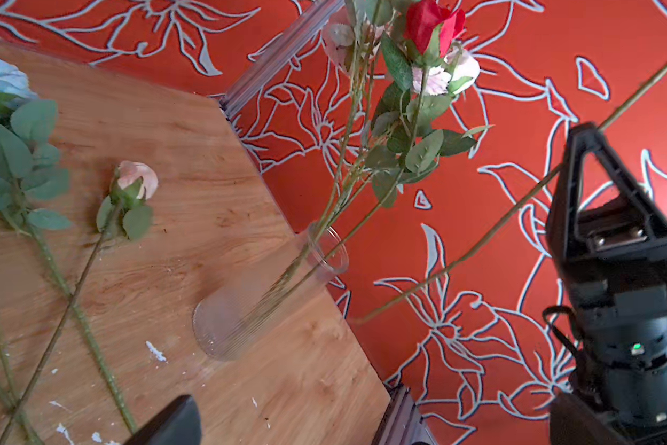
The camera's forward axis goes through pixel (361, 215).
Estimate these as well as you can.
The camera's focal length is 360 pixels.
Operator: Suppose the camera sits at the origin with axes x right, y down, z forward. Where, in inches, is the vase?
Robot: [-4.2, 3.2, 16.5]
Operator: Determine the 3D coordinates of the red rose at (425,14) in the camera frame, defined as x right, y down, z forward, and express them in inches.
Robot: [2.0, -6.8, 13.6]
